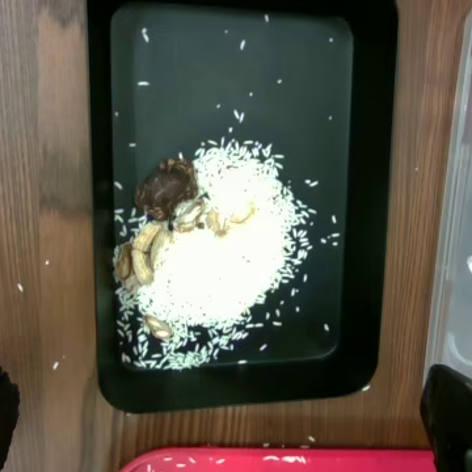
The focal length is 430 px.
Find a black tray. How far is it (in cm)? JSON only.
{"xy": [232, 386], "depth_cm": 31.4}
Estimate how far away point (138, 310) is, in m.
0.30
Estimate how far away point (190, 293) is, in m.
0.30
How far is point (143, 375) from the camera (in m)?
0.30
